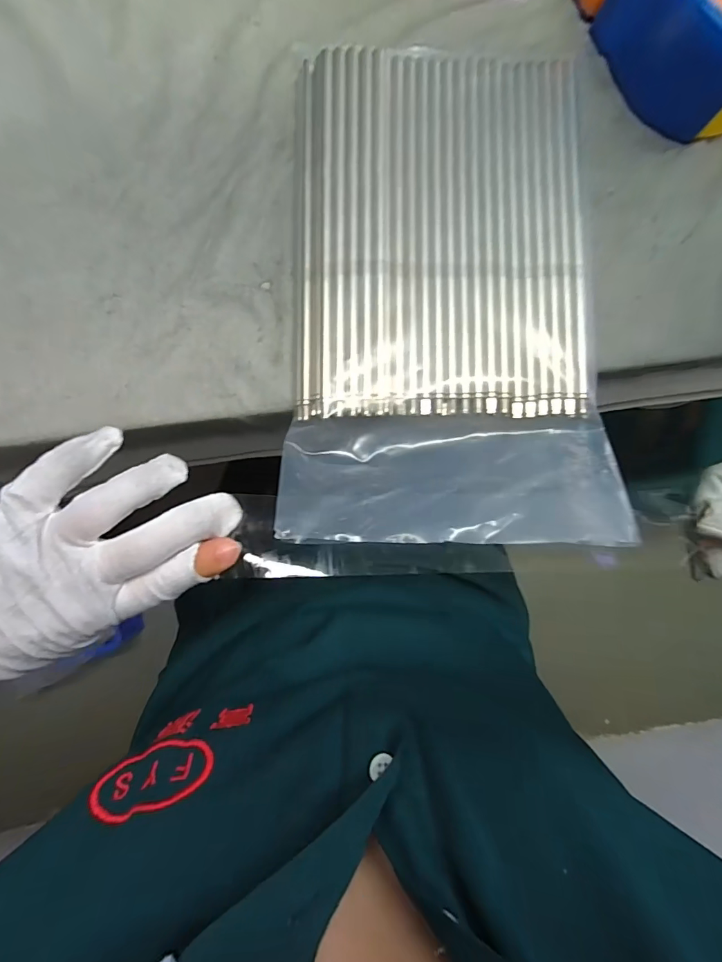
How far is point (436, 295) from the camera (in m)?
0.228
